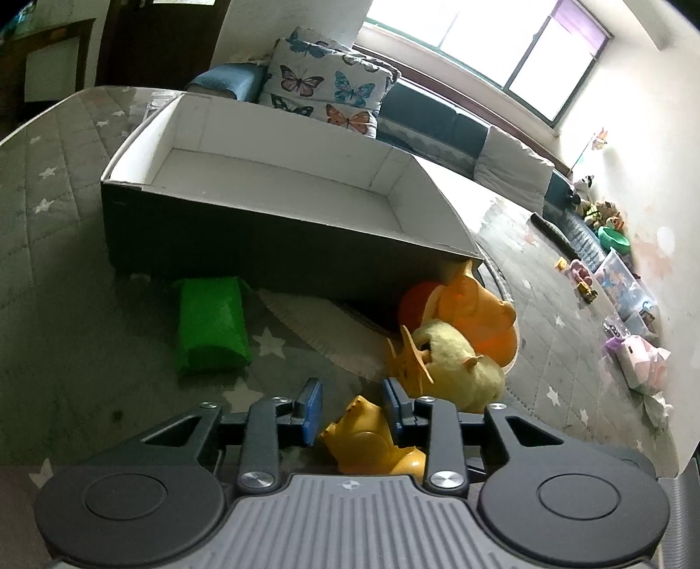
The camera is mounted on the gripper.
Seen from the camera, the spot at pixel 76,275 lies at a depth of 16 cm.
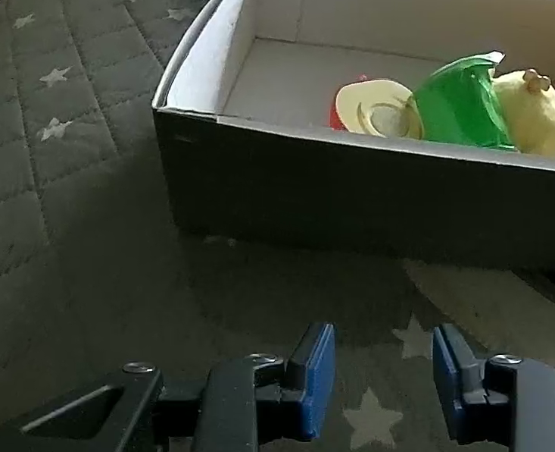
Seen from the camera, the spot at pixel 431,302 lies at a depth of 24 cm.
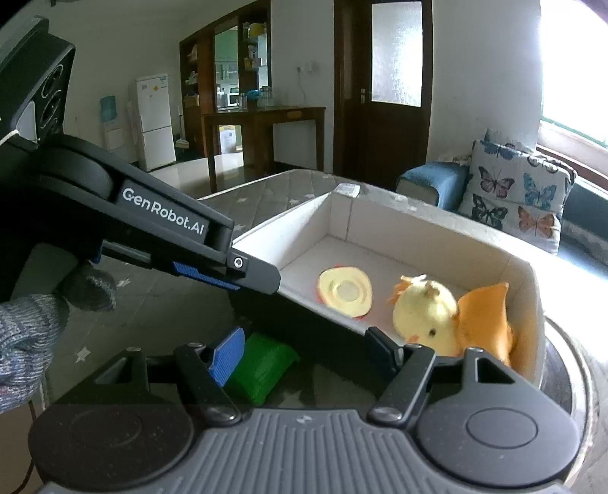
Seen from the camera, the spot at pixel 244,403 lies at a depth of 19 cm.
